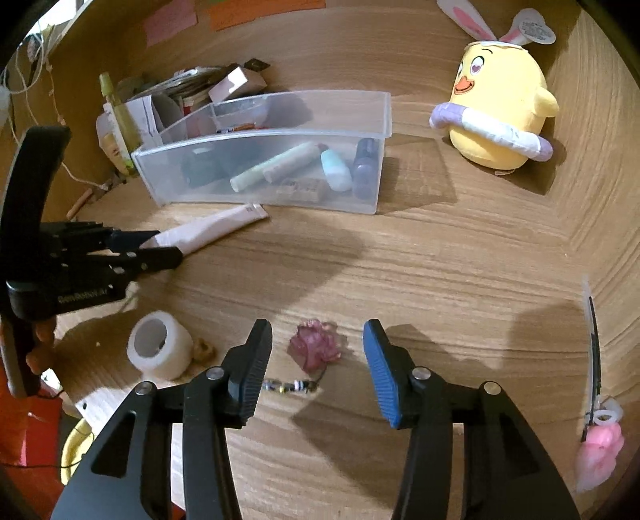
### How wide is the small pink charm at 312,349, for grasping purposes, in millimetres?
I'd say 29 millimeters.

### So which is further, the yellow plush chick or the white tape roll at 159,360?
That's the yellow plush chick.

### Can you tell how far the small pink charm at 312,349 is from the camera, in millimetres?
Depth: 131 millimeters.

